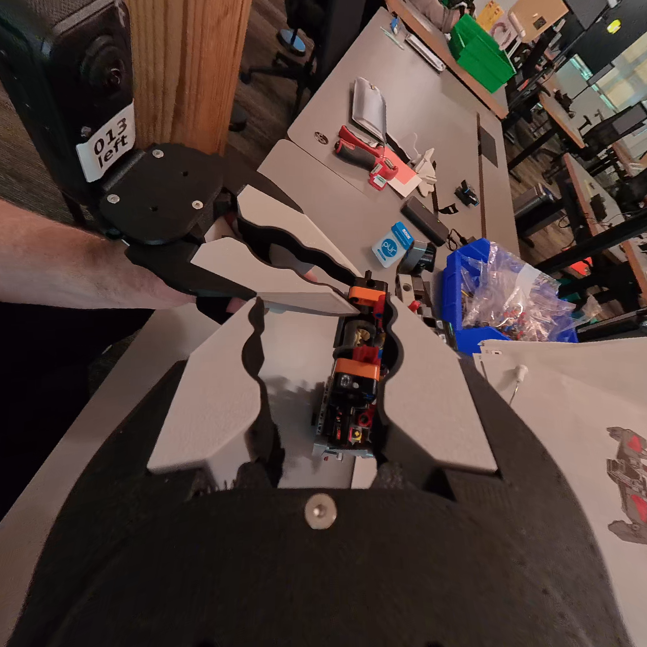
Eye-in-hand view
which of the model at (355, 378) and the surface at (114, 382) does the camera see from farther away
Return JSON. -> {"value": "surface at (114, 382)"}
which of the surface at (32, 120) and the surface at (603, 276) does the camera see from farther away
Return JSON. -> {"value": "surface at (603, 276)"}
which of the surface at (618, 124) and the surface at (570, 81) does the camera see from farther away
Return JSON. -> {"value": "surface at (570, 81)"}
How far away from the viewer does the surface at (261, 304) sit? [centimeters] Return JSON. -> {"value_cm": 13.0}
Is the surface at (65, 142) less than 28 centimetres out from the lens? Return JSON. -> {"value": true}
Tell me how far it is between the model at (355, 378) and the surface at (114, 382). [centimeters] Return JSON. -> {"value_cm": 26.5}
